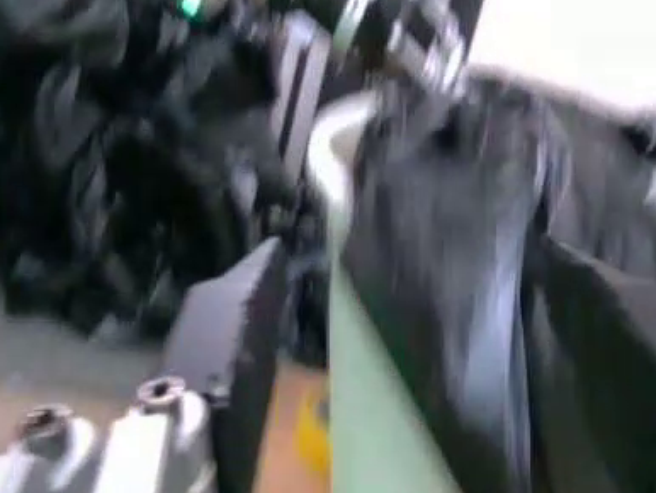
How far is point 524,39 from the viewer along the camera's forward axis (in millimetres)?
717

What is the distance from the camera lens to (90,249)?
883mm

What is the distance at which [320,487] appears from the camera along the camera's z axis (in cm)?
68.7

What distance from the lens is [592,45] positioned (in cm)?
61.0

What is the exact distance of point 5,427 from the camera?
2.184 ft

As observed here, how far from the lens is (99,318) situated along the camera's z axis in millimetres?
874

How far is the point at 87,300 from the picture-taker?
0.876 m

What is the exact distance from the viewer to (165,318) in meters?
0.886

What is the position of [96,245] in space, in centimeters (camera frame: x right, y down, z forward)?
(-36.4, 0.0, 88.7)

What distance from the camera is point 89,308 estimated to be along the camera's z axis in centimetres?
87.4
